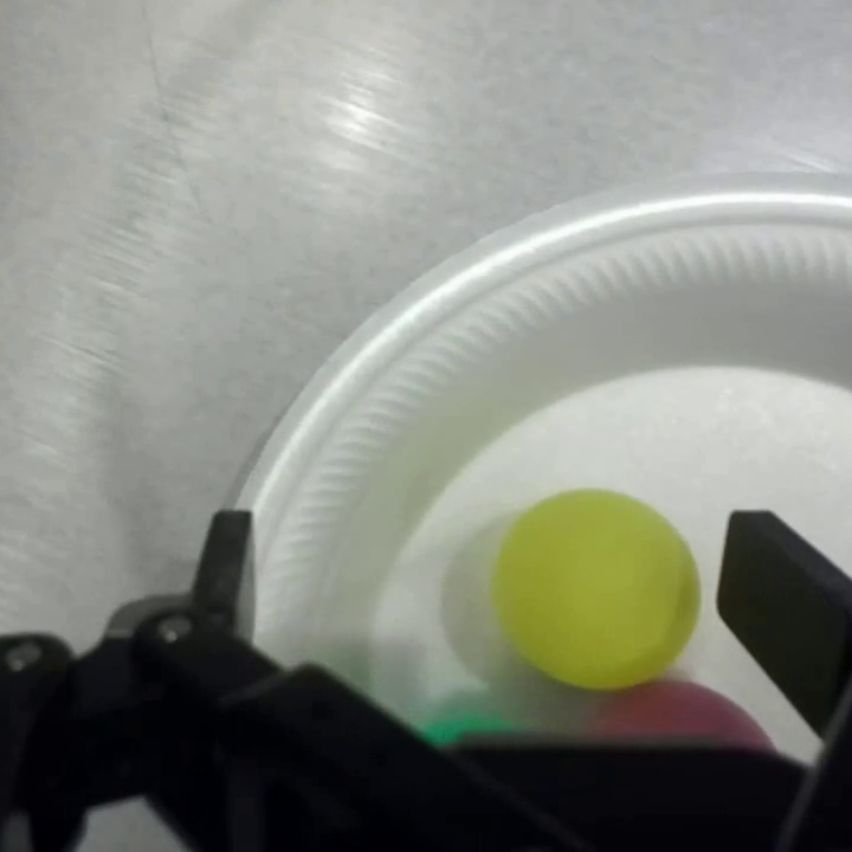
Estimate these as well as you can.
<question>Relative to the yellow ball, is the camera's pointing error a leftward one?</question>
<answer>yes</answer>
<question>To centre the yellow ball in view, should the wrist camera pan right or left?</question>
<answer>right</answer>
